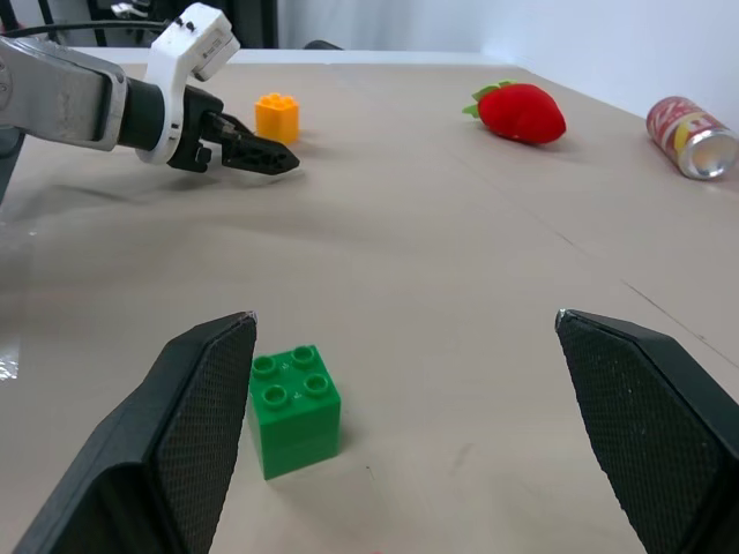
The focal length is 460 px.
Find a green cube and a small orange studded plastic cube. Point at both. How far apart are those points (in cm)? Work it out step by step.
Green cube: at (293, 414), depth ≈ 16.2 cm
Small orange studded plastic cube: at (275, 110), depth ≈ 43.6 cm
Gap in the image plane ≈ 21.8 cm
Depth gap = 43.6 - 16.2 = 27.4 cm
Distance = √(gap in the image plane² + depth gap²) = √(21.8² + 27.4²) = 35.0 cm
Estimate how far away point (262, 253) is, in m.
0.30
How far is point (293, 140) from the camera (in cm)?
46.7
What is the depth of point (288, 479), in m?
0.18
